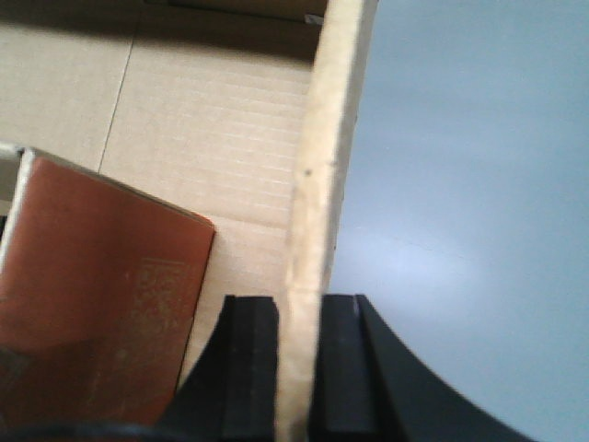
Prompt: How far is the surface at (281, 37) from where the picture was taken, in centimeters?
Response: 29.2 cm, roughly.

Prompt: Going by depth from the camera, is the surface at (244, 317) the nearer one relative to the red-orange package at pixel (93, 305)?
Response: Yes

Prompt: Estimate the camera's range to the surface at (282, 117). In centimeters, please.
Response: Close to 28.2 cm.

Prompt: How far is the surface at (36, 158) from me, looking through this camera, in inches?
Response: 5.2 in or so.

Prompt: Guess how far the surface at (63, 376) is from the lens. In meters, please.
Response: 0.153 m or so.

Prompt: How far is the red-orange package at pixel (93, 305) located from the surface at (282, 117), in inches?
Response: roughly 6.5 in

